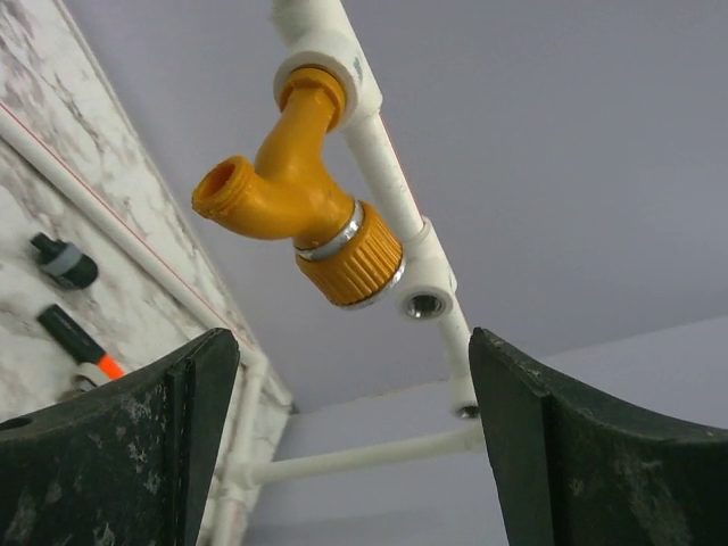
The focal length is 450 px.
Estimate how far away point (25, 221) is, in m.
0.45
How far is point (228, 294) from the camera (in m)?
0.75
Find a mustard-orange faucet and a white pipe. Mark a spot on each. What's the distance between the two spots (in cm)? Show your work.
Mustard-orange faucet: at (284, 196), depth ≈ 13.8 cm
White pipe: at (469, 438), depth ≈ 49.7 cm
Offset in the image plane ≈ 24.9 cm
Depth offset = 49.7 − 13.8 = 35.9 cm
Straight-line distance = √(offset in the image plane² + depth offset²) = √(24.9² + 35.9²) = 43.7 cm
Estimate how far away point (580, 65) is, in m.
0.53
